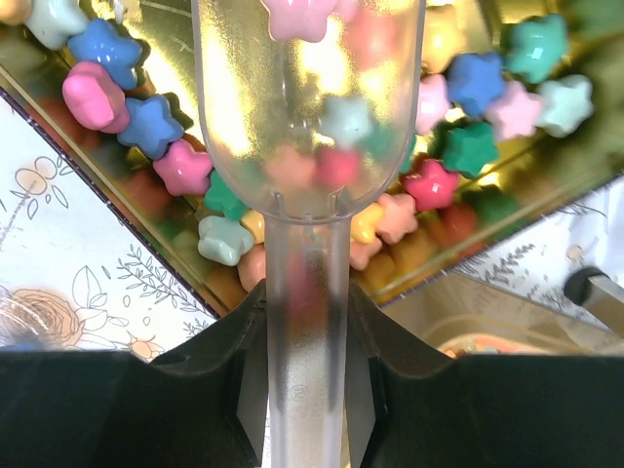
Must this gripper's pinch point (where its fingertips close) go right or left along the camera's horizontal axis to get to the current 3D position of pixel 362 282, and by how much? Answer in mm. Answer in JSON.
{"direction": "right", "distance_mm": 23}

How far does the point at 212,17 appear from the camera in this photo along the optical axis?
0.090 m

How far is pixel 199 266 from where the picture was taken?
150 mm

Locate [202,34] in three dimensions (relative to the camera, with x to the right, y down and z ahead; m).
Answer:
(-0.027, -0.050, 0.093)

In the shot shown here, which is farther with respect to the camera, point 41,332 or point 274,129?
point 41,332

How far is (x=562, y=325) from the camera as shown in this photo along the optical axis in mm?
220

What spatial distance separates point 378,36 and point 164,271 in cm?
15.0

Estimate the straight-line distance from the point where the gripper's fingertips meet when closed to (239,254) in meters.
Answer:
0.032

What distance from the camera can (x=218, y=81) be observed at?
94 mm

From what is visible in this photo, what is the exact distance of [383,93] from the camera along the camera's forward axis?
95mm

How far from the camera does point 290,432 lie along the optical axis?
11.9 cm

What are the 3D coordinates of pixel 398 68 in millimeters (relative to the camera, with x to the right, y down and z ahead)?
(21, -42, 94)

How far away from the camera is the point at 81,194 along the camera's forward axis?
171mm

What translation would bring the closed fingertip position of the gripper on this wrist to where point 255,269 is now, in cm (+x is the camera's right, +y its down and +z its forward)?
(-2.3, -0.6, 1.8)

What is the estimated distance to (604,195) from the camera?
19.5 cm

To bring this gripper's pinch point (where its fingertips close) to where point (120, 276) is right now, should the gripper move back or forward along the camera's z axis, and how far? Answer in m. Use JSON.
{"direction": "forward", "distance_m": 0.042}

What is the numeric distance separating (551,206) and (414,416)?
128 mm

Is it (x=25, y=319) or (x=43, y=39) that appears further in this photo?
(x=25, y=319)

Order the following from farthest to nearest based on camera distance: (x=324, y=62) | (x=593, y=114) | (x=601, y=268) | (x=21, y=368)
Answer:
(x=601, y=268)
(x=593, y=114)
(x=324, y=62)
(x=21, y=368)

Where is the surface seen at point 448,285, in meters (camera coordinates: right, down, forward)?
(0.071, 0.024, 0.199)

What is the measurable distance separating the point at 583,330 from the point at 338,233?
20.4 cm

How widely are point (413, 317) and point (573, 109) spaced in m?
0.108

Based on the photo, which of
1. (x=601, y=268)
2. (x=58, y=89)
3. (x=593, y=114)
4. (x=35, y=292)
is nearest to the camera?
(x=58, y=89)

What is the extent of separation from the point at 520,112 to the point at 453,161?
0.031 metres

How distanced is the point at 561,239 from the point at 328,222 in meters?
0.164

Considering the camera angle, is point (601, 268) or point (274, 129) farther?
point (601, 268)

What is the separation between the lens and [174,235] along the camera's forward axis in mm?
147
